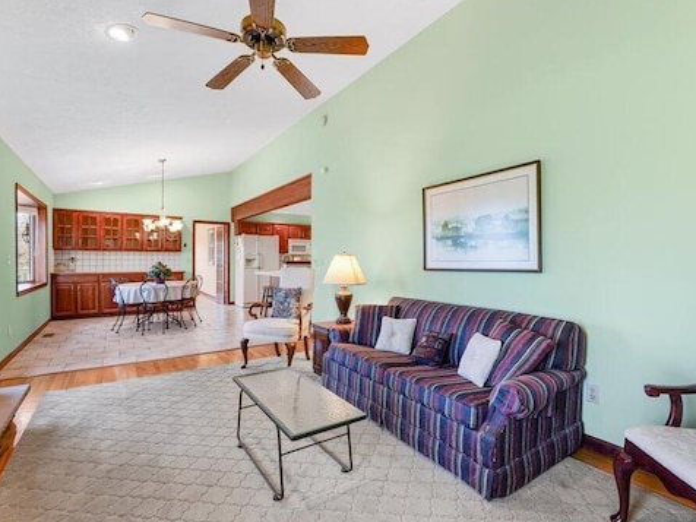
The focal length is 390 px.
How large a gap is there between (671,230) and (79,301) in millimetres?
9194

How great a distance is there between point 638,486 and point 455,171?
2.49 m

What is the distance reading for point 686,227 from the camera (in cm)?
211

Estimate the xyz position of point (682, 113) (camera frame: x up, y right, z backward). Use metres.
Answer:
(0.81, 1.82, -2.12)

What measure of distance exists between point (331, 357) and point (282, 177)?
390 cm

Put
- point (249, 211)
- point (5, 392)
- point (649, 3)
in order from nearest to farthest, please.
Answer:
point (649, 3), point (5, 392), point (249, 211)

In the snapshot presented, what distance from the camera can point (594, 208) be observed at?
2.50 meters

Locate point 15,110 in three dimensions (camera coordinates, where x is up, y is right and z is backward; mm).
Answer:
(1404, -3105, -3644)

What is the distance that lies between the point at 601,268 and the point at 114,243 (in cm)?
889

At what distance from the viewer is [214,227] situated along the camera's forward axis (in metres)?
10.6

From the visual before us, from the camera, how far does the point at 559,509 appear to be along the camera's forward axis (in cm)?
194

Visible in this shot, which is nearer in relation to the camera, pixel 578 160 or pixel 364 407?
pixel 578 160

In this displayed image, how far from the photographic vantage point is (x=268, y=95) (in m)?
4.63

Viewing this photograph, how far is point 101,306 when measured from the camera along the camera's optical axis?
26.4ft

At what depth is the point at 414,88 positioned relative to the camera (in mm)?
3835

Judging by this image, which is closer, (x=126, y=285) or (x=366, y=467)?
(x=366, y=467)

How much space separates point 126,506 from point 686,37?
12.7 feet

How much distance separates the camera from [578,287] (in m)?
2.58

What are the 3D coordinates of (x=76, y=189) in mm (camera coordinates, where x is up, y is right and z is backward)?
(1423, -5402, -7763)

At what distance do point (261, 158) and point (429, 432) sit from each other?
6.22 metres

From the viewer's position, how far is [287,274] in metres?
5.16

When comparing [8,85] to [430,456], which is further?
[8,85]

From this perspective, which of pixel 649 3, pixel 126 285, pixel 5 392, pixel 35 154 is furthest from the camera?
pixel 126 285
